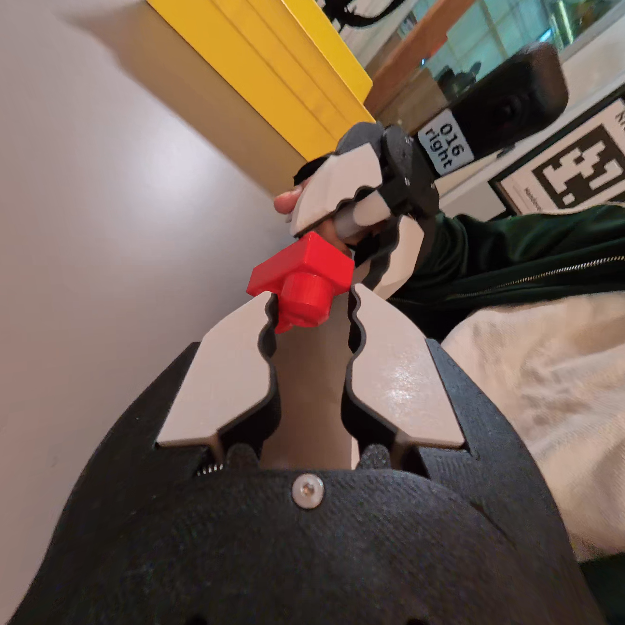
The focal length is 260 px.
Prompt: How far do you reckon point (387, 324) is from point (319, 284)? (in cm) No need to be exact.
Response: 4 centimeters.

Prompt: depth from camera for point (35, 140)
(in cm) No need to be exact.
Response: 15 centimeters.

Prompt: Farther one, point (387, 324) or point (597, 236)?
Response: Point (597, 236).

